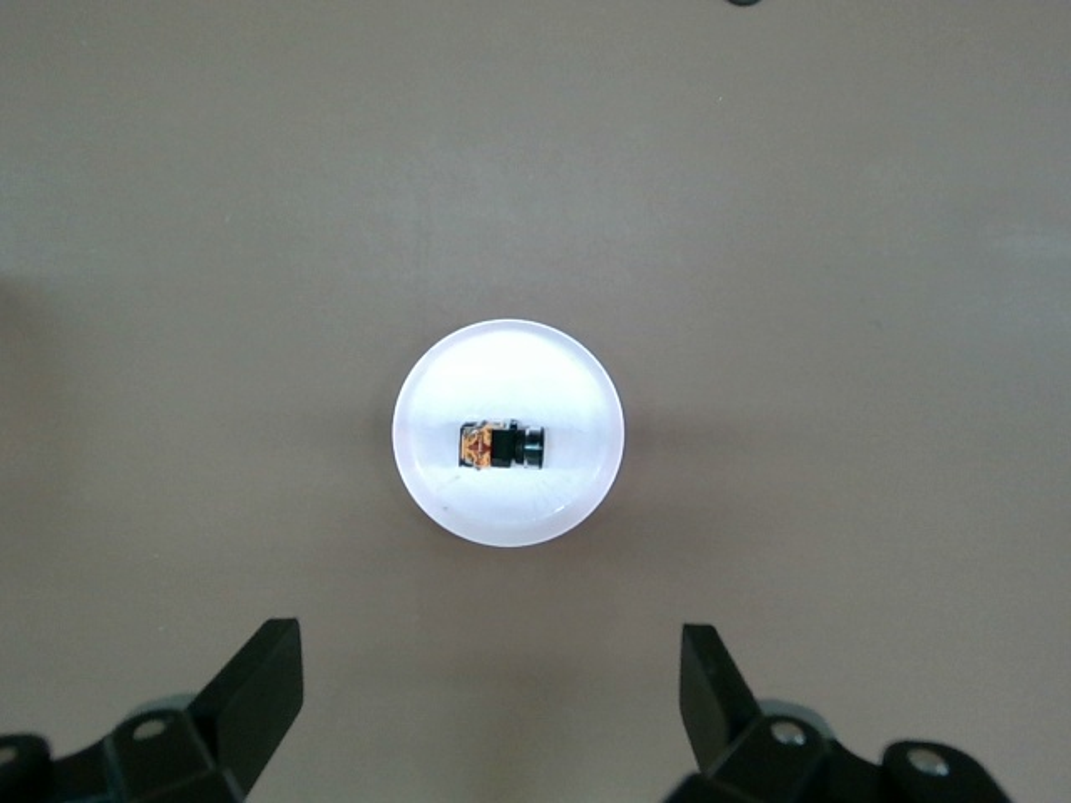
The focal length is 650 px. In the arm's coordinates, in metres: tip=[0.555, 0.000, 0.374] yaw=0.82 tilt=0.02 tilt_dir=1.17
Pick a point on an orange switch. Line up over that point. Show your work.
Orange switch: at (501, 445)
Spot straight below the gripper: (513, 432)
Offset right in the image ≈ -0.009 m
Offset up in the image ≈ -0.010 m
Image right, in the arm's axes = (cos(yaw), sin(yaw)) = (cos(0.82), sin(0.82)) = (0.682, 0.731)
Image up, in the arm's axes = (-sin(yaw), cos(yaw)) = (-0.731, 0.682)
Move = offset right × image right + offset up × image up = -0.009 × (0.682, 0.731) + (-0.010) × (-0.731, 0.682) = (0.001, -0.013) m
Target = tip + move = (0.555, 0.000) + (0.001, -0.013) = (0.556, -0.013) m
Length of the move = √(0.001² + (-0.013)²) = 0.013 m
Lined up already (within 0.02 m)? 0.013 < 0.02, so yes
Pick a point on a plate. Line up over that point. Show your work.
Plate: at (501, 370)
Spot straight below the gripper: (513, 432)
Offset right in the image ≈ -0.009 m
Offset up in the image ≈ 0.048 m
Image right, in the arm's axes = (cos(yaw), sin(yaw)) = (cos(0.82), sin(0.82)) = (0.682, 0.731)
Image up, in the arm's axes = (-sin(yaw), cos(yaw)) = (-0.731, 0.682)
Move = offset right × image right + offset up × image up = -0.009 × (0.682, 0.731) + 0.048 × (-0.731, 0.682) = (-0.041, 0.026) m
Target = tip + move = (0.555, 0.000) + (-0.041, 0.026) = (0.514, 0.026) m
Length of the move = √((-0.041)² + 0.026²) = 0.049 m
Lined up already (within 0.02 m)? 0.049 ≥ 0.02, so no
